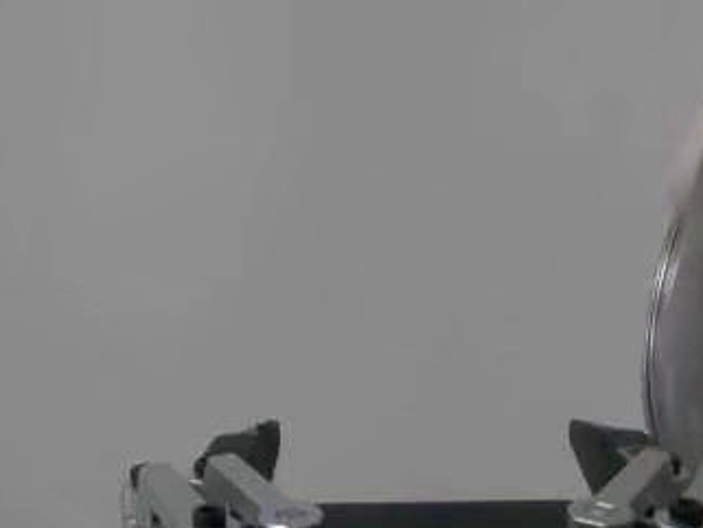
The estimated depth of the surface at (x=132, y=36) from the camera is 56 centimeters.
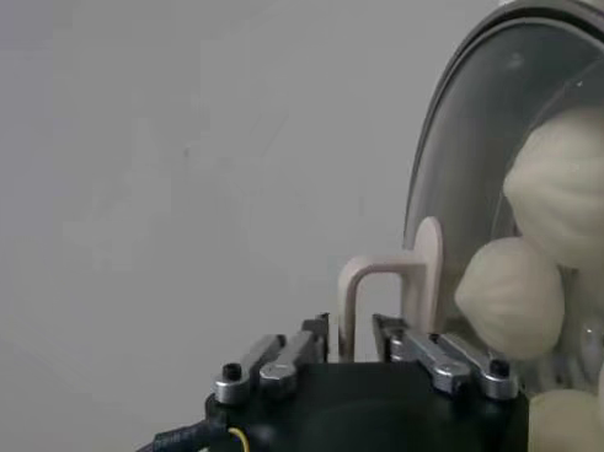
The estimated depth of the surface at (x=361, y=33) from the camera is 48 centimeters.
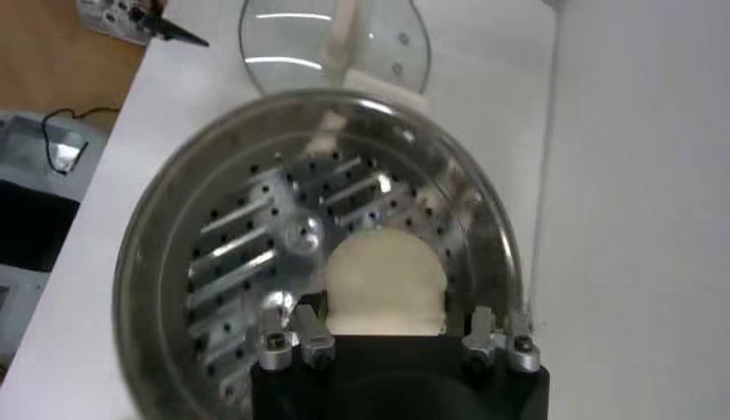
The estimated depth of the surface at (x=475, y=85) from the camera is 59 centimeters.
